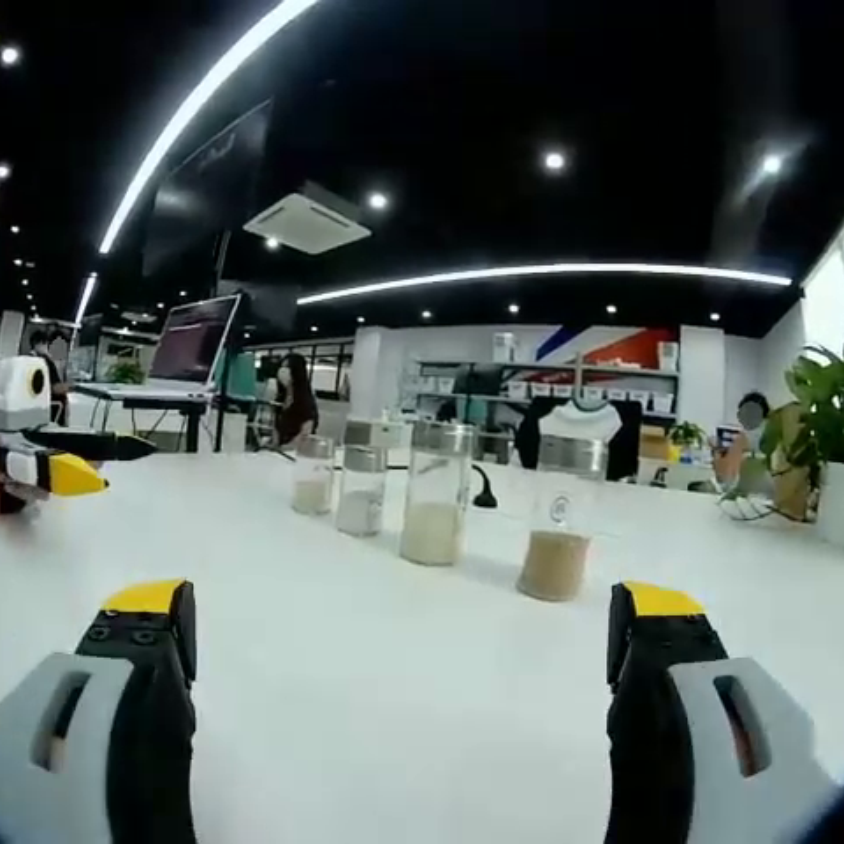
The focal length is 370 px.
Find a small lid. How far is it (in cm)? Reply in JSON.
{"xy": [438, 438], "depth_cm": 29.6}
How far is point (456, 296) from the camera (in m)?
5.502
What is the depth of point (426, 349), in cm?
598.3
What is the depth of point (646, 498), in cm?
69.8
